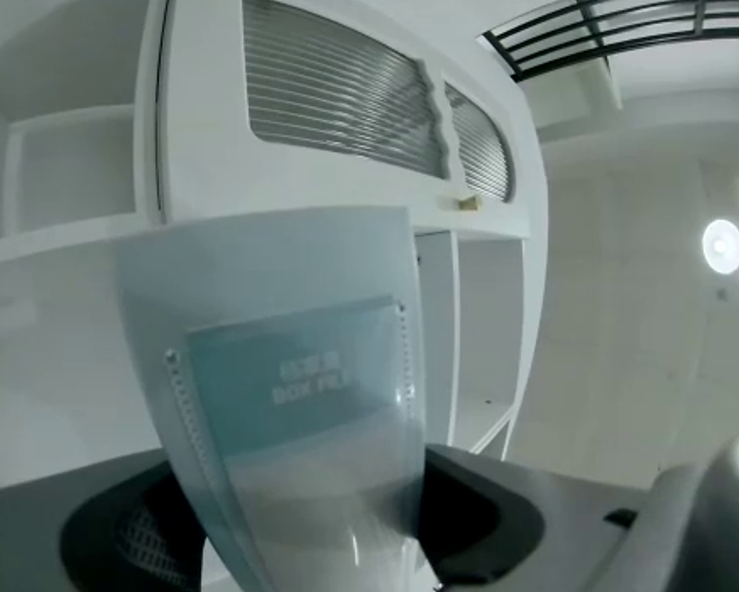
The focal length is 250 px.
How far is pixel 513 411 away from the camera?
0.584 metres

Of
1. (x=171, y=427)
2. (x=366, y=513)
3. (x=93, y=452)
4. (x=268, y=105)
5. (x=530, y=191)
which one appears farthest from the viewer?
(x=530, y=191)

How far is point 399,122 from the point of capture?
260 millimetres

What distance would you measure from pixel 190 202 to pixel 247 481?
146 millimetres

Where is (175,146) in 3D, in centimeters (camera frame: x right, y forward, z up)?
(-10.9, 11.3, 9.3)

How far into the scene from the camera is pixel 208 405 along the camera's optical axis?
0.055 m

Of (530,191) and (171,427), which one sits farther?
(530,191)

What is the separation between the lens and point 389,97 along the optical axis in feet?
0.828

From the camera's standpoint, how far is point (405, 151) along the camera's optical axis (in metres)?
0.262

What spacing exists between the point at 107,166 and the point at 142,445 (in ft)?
1.414

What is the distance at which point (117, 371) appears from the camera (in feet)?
0.786

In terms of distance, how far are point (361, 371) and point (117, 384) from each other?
1.309ft

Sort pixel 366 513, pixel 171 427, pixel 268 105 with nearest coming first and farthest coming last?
pixel 171 427
pixel 366 513
pixel 268 105

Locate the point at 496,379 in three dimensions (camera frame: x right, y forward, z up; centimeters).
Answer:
(32.2, 61.1, -20.0)

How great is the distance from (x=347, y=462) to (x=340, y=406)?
0.068 ft

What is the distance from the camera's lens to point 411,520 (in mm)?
87

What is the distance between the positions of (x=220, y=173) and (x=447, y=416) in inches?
16.03

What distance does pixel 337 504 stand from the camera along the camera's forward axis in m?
0.071

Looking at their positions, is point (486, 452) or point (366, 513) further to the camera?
point (486, 452)

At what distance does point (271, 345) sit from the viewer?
6.3cm

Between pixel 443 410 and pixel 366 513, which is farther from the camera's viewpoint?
pixel 443 410

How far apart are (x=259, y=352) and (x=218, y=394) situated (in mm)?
16

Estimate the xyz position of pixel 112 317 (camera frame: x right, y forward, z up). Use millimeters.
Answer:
(-346, 237, -22)
